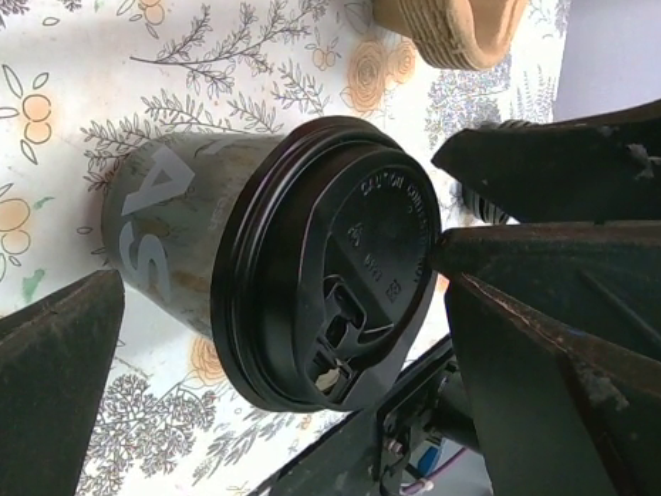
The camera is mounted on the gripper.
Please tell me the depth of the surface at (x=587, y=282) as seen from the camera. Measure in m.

approx. 0.144 m

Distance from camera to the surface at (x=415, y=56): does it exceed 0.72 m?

no

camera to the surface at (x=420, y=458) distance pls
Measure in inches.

approx. 21.0 in

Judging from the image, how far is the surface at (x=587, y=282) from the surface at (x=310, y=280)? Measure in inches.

approx. 2.7 in

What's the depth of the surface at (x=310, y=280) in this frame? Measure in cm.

approx. 14.2 cm

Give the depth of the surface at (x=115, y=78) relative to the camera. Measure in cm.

approx. 19.6 cm

